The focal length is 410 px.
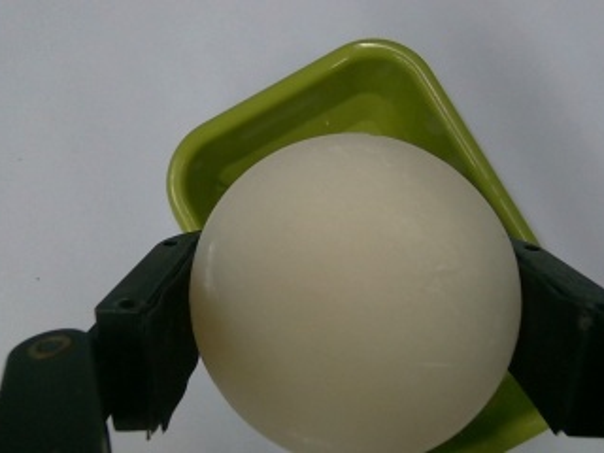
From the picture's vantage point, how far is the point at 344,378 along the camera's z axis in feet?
0.23

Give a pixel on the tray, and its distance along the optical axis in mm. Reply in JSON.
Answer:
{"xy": [301, 121], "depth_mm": 145}

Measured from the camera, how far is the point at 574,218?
0.15 meters

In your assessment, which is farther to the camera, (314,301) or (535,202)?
(535,202)

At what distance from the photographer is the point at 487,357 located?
0.240ft

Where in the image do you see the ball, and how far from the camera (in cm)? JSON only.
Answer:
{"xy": [355, 291], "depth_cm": 7.1}

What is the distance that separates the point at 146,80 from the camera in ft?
0.57

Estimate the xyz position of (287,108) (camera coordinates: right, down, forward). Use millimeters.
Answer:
(-5, -39, 135)

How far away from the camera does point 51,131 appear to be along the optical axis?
0.574ft

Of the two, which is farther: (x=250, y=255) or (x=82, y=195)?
(x=82, y=195)

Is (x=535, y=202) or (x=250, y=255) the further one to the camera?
(x=535, y=202)

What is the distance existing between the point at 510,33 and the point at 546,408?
0.15 m

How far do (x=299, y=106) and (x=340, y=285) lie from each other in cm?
8.2

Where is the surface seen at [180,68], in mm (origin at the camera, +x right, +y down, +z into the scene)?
(-51, -66, 173)

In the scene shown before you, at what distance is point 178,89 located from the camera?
17.2 centimetres

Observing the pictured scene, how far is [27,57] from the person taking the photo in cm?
18.0

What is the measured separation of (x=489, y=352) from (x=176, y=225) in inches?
5.01

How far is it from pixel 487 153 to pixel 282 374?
0.415ft

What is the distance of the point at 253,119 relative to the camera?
132 mm
